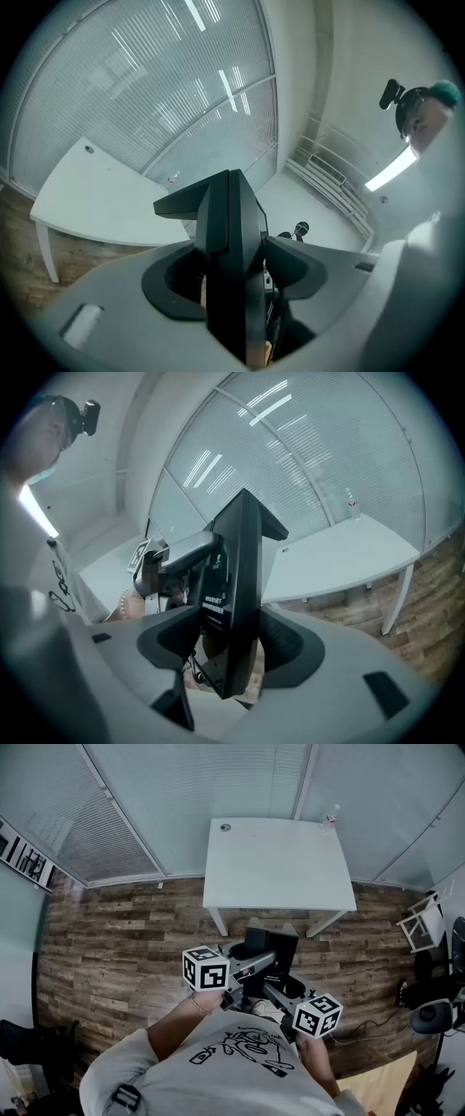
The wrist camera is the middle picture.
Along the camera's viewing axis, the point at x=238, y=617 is 0.079 m out.
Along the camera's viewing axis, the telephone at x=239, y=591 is 0.085 m out.
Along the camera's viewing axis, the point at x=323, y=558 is 0.529 m out.
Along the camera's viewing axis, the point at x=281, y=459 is 0.642 m out.
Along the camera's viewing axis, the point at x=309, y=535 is 0.854 m out.
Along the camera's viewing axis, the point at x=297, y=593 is 0.475 m out.
